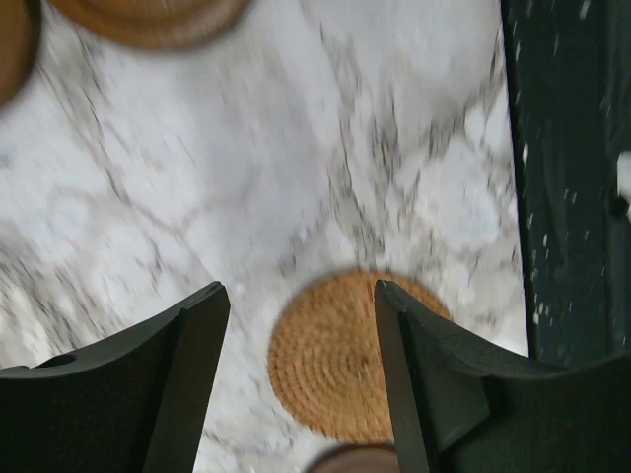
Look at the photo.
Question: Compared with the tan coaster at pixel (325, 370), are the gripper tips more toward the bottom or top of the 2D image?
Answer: The gripper tips are nearer the top of the 2D image than the tan coaster at pixel (325, 370).

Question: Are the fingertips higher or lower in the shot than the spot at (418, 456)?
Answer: The fingertips are higher in the shot.

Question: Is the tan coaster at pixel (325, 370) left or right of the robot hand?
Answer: The tan coaster at pixel (325, 370)? right.

